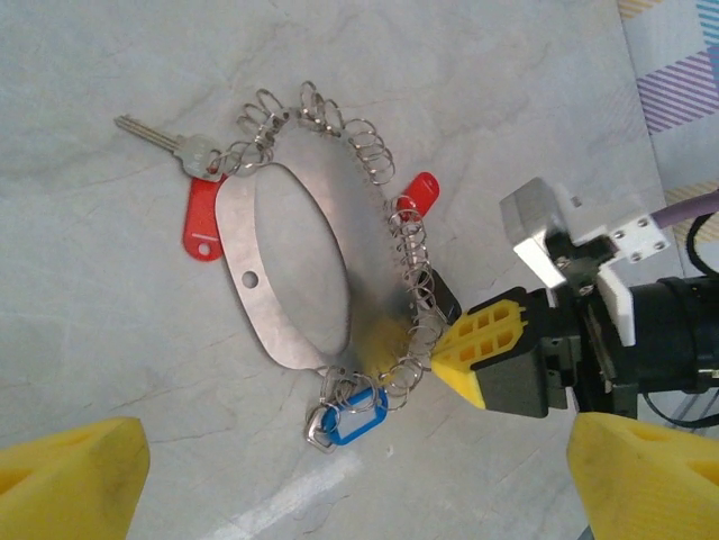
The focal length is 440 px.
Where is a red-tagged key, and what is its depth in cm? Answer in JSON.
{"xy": [200, 239], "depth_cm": 21.9}
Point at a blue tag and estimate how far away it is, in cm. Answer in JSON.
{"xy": [353, 424], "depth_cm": 25.8}
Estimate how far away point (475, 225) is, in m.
0.354
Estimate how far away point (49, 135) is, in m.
0.187
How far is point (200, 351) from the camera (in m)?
0.213
